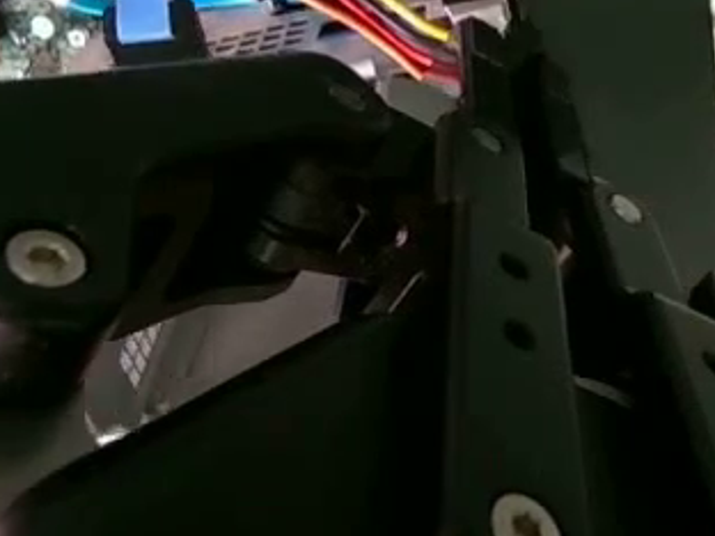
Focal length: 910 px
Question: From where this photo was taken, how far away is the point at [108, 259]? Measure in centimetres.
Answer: Along the camera's viewing axis, the point at [108, 259] is 7.6 centimetres out.

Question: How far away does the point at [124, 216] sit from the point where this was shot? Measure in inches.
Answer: The range from the camera to the point at [124, 216] is 3.2 inches.

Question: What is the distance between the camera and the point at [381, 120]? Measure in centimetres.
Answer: The z-distance from the camera to the point at [381, 120] is 11.3 centimetres.

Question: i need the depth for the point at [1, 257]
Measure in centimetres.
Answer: From the lens, the point at [1, 257] is about 7.2 centimetres away.

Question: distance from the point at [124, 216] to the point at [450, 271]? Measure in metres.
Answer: The 3D distance between the point at [124, 216] and the point at [450, 271] comes to 0.032 metres.

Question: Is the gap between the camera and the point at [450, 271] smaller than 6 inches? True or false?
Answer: True

